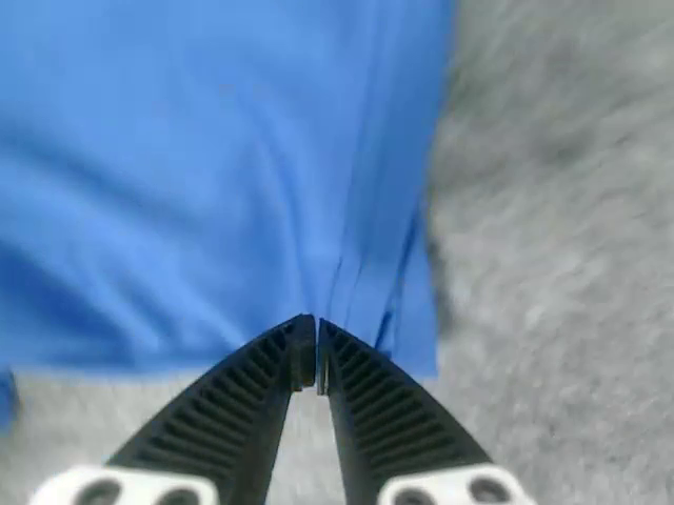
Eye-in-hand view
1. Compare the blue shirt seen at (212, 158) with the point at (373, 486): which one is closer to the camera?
the point at (373, 486)
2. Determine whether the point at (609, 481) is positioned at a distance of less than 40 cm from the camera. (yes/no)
yes
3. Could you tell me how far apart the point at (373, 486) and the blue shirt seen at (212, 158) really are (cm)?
approx. 10.7 cm
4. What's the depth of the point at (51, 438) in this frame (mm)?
approx. 221 mm
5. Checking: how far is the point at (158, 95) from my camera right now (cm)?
approx. 13.9 cm
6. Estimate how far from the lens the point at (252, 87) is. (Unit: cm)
approx. 13.6 cm
